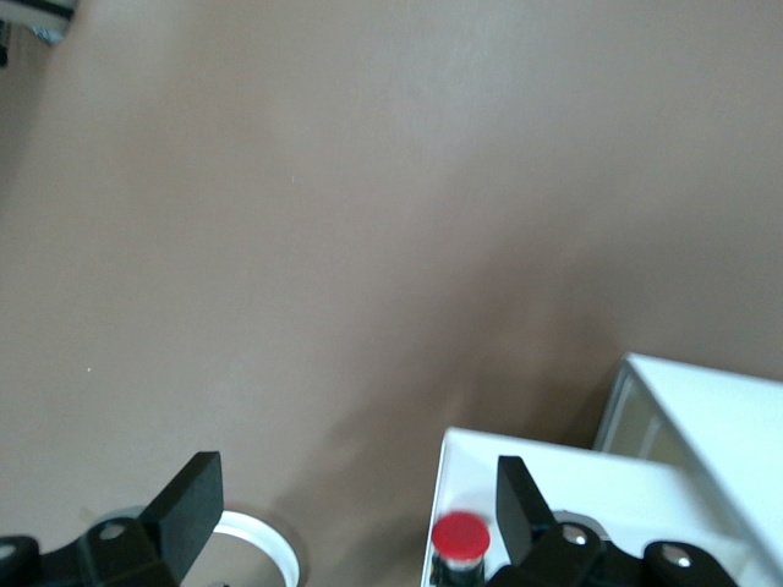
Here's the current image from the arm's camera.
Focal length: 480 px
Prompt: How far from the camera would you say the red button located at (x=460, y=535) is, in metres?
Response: Around 0.292 metres.

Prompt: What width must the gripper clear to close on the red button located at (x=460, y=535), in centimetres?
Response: About 3.5 centimetres across.

